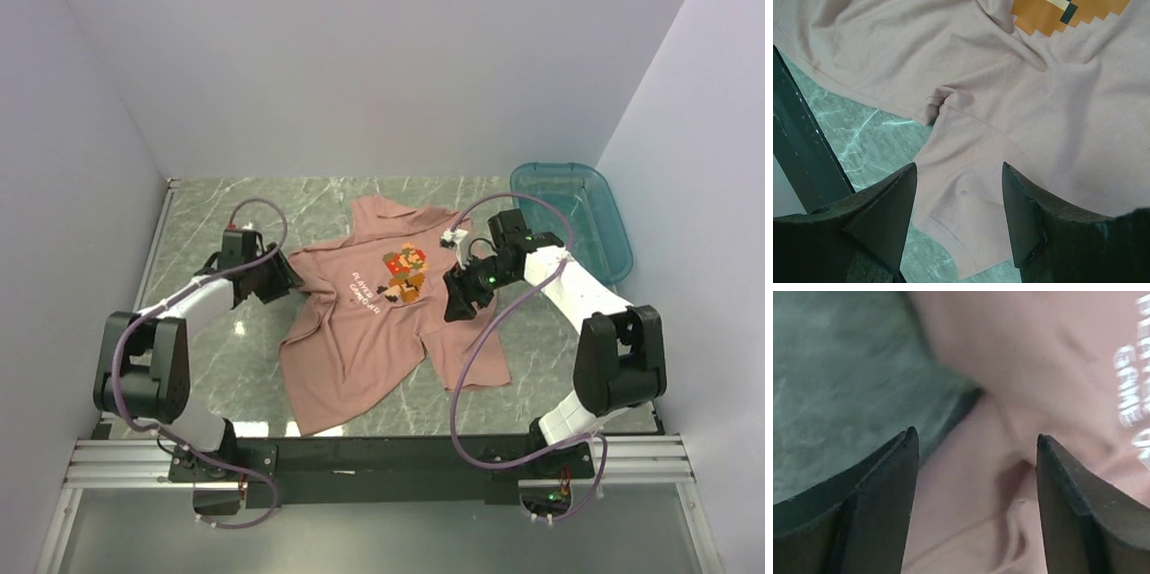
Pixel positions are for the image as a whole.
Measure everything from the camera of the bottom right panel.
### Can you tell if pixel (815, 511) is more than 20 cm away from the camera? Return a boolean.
False

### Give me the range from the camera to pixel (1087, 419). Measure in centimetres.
23.3 cm.

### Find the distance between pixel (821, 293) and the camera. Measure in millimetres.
160 mm.

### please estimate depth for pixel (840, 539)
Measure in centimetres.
8.2 cm.

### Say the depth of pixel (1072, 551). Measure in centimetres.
8.2 cm.

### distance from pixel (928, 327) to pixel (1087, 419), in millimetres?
103 mm.

